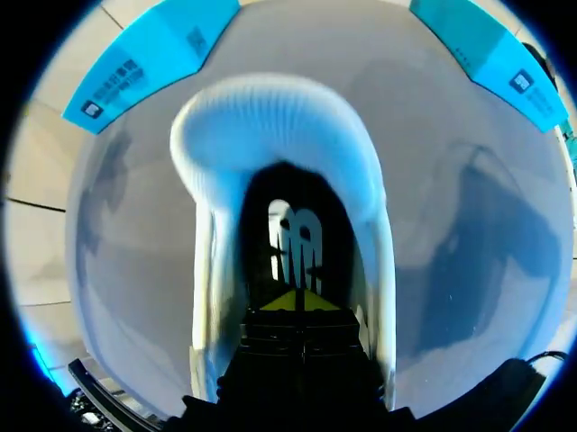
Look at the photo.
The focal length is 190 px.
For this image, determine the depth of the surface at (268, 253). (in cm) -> 10.5 cm
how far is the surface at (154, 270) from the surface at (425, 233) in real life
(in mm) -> 263 mm
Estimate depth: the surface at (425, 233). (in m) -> 0.131 m
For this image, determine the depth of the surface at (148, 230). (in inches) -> 6.2 in
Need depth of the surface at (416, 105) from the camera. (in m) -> 0.141 m
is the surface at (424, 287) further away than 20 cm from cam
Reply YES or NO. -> NO
